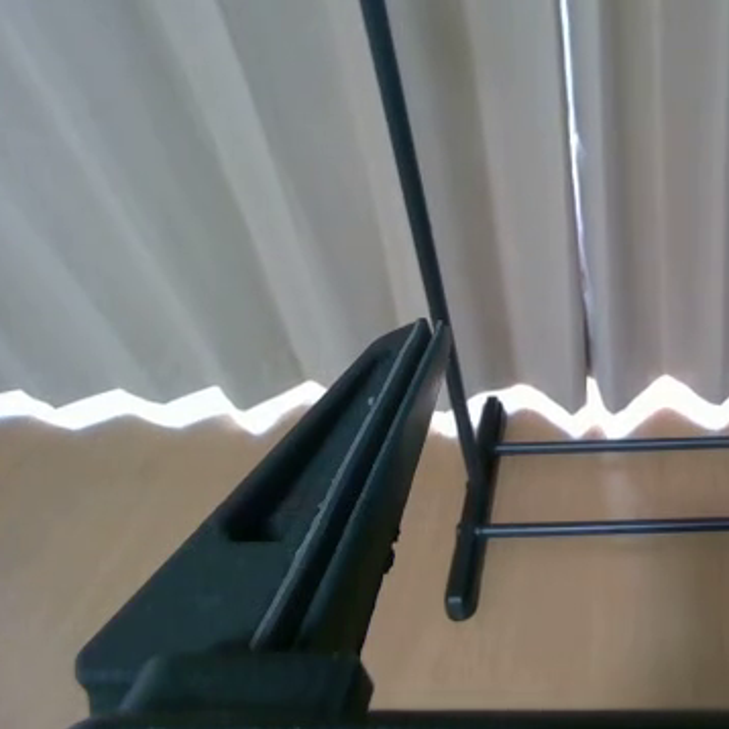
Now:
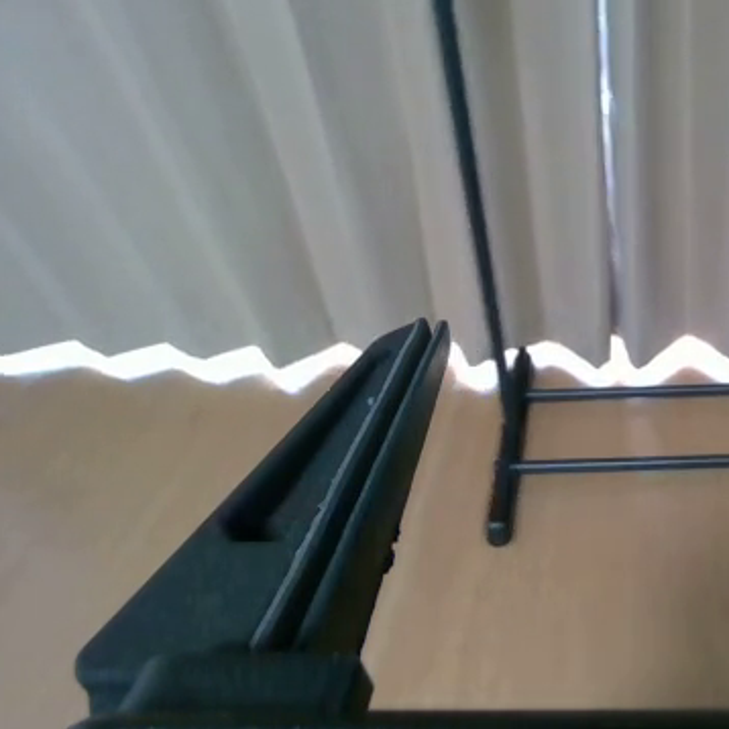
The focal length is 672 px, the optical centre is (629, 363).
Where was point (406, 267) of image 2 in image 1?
[368, 314]
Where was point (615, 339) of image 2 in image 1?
[590, 381]
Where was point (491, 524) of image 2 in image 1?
[450, 597]
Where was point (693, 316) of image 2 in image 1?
[670, 356]
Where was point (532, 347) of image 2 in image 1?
[502, 391]
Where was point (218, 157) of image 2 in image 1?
[165, 204]
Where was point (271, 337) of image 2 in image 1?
[232, 376]
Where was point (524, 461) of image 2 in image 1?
[490, 524]
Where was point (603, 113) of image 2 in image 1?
[572, 156]
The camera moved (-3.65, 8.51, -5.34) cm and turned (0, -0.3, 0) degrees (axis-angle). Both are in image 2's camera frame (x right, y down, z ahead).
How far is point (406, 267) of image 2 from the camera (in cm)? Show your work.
Match in image 1: (368, 314)
Lens distortion: small
Corrected for the turn = (368, 314) rotated by (0, 0.3, 0) degrees = (372, 314)
Parallax in y = 314 − 267 = 47 px
Pixels from centre = 314 − 363 = -49 px
Depth = (focal length × move down − pixels from centre × move ahead) ÷ parallax = (672 × 8.51 − (-49) × (-5.34)) ÷ 47 = (5718.72 − 261.66) ÷ 47 = 5457.06 ÷ 47 = 116.1 cm
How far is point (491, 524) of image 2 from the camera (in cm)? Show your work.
Match in image 1: (450, 597)
Lens distortion: small
Corrected for the turn = (450, 597) rotated by (0, 0.3, 0) degrees = (454, 597)
Parallax in y = 597 − 524 = 73 px
Pixels from centre = 597 − 363 = 234 px
Depth = (focal length × move down − pixels from centre × move ahead) ÷ parallax = (672 × 8.51 − 234 × (-5.34)) ÷ 73 = (5718.72 − (-1249.56)) ÷ 73 = 6968.28 ÷ 73 = 95.5 cm
